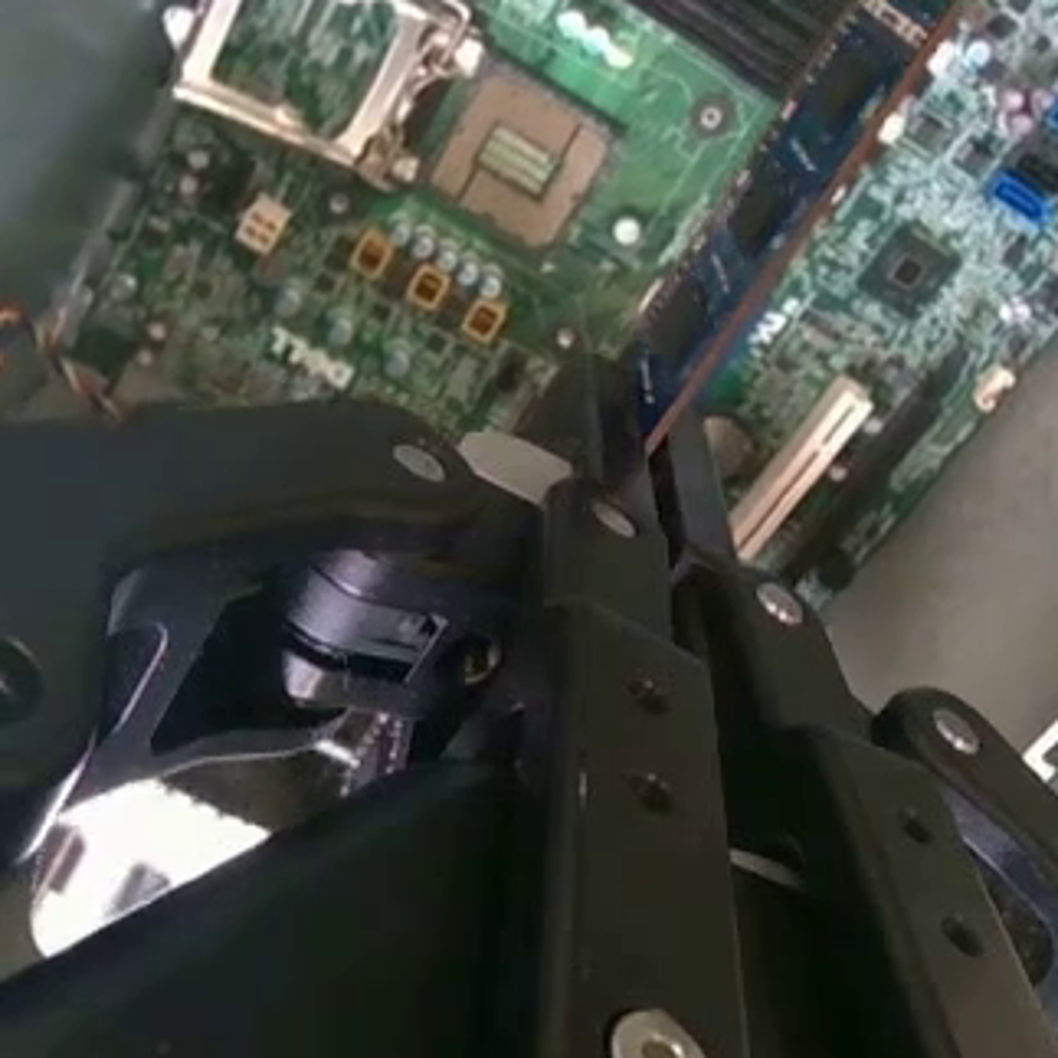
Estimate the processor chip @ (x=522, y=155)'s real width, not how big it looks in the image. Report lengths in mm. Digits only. 39
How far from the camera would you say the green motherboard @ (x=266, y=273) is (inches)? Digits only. 14.5
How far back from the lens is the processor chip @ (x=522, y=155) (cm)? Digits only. 35.5
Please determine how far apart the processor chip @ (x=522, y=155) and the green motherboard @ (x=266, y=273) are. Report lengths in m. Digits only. 0.080
